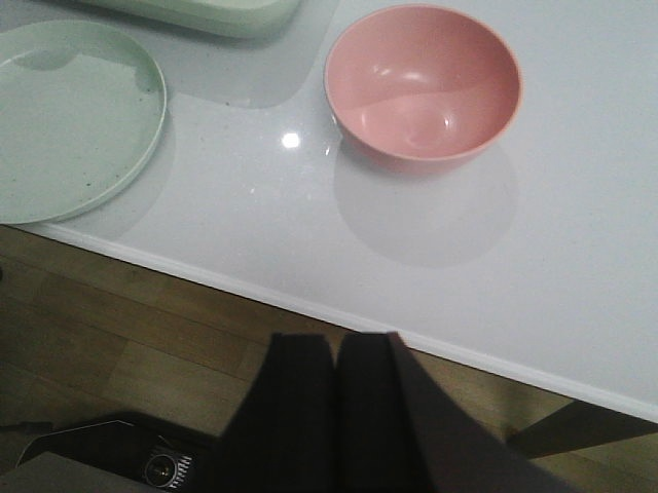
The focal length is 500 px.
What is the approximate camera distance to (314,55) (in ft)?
1.413

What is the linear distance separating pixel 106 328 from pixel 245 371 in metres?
0.331

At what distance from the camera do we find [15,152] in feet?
1.264

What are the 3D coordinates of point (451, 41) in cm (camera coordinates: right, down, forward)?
(9.2, -14.0, 37.0)

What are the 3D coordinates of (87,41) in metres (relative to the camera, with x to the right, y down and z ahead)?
(-0.196, -0.159, 0.422)

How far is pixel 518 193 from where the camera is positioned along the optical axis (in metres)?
0.376

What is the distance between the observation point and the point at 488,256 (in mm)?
356

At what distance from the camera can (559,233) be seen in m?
0.362

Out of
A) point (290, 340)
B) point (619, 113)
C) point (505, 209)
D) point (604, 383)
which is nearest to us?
point (290, 340)

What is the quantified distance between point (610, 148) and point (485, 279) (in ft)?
0.494

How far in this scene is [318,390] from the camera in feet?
0.286

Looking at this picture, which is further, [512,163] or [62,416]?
[62,416]

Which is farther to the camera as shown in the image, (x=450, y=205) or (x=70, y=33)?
(x=70, y=33)

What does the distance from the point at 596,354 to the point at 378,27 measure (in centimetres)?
26.9

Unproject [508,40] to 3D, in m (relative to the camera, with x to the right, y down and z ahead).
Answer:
(0.156, -0.166, 0.437)

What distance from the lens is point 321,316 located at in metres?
0.342

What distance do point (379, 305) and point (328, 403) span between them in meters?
0.260

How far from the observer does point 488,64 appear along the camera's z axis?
1.187ft

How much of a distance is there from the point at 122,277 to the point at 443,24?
101.9cm

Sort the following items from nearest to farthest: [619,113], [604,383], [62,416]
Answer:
[604,383] → [619,113] → [62,416]

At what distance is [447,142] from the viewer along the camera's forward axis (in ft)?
1.222

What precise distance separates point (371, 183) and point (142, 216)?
17.0cm
